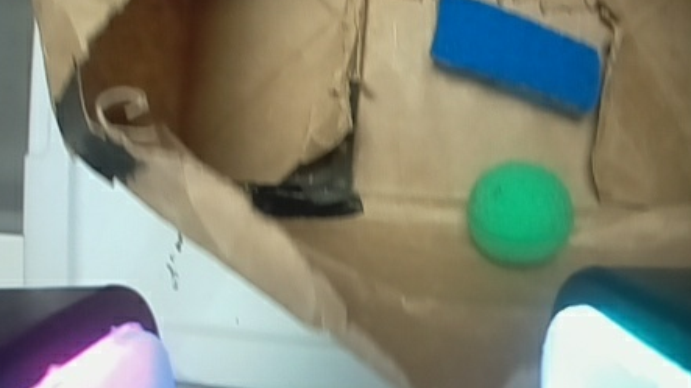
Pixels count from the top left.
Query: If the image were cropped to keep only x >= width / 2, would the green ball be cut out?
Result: no
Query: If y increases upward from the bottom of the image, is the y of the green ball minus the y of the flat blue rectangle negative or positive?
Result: negative
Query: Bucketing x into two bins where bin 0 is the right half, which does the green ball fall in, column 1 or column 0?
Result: column 0
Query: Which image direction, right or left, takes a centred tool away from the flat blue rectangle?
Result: left
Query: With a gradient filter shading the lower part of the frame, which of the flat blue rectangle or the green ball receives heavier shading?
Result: the green ball
